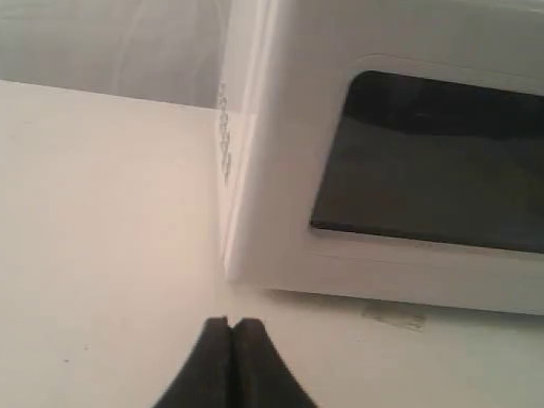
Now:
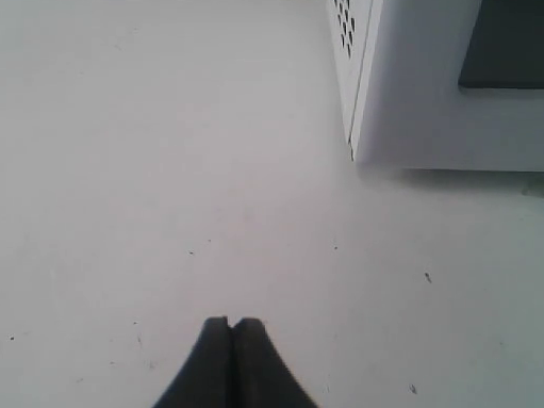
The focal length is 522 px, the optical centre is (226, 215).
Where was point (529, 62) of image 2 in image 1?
[364, 213]
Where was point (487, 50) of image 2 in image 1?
[331, 202]
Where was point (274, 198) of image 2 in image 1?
[151, 309]
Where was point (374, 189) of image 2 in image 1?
[241, 304]
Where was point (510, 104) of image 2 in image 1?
[350, 244]
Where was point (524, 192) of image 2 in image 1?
[364, 314]
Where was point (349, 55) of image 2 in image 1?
[226, 183]
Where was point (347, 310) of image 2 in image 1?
out of view
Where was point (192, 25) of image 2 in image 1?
[90, 125]
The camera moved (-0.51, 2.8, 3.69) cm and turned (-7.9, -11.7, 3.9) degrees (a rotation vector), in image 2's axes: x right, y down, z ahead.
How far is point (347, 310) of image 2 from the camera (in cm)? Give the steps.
In image 1: out of view, so can't triangulate
Depth by eye ≈ 28.9 cm
